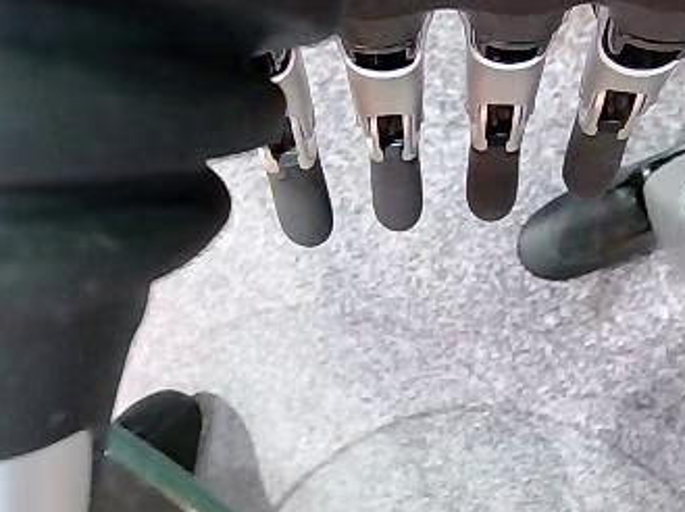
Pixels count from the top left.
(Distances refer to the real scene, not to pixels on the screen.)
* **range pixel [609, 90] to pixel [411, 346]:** 49.5 centimeters
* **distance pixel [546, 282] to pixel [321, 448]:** 27.4 centimeters
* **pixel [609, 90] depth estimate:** 12.3 centimeters
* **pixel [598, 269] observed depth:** 53.8 centimeters
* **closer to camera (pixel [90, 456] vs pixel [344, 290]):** Pixel [90, 456]
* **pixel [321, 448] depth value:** 64.0 centimeters
